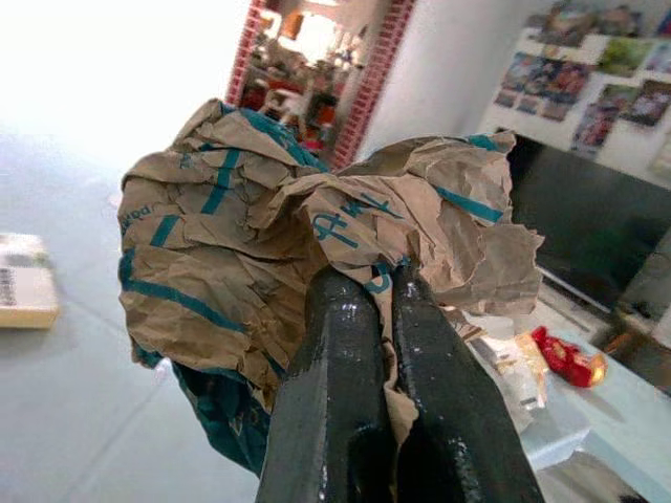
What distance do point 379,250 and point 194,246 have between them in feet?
0.175

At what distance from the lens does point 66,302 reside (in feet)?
1.033

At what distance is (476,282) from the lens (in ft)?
0.406

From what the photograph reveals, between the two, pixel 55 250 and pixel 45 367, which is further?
pixel 55 250

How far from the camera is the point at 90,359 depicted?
0.278 m

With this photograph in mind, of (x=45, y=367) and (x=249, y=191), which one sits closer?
(x=249, y=191)

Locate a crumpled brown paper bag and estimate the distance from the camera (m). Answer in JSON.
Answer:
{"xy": [283, 240], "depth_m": 0.119}

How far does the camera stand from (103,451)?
0.227 metres

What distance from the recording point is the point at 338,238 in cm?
9.5

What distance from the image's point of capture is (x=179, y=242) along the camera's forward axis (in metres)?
0.116

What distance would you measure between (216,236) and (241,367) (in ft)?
0.123

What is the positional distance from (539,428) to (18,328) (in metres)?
0.438

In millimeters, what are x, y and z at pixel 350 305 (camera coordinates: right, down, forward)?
(2, 10, 76)

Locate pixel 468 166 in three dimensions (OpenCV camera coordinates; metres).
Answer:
(0.037, -0.024, 0.120)

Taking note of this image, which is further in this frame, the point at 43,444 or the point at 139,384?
the point at 139,384

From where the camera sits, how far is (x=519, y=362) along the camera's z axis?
0.457 m

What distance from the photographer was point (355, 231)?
97 mm

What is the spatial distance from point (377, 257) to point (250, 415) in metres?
0.053
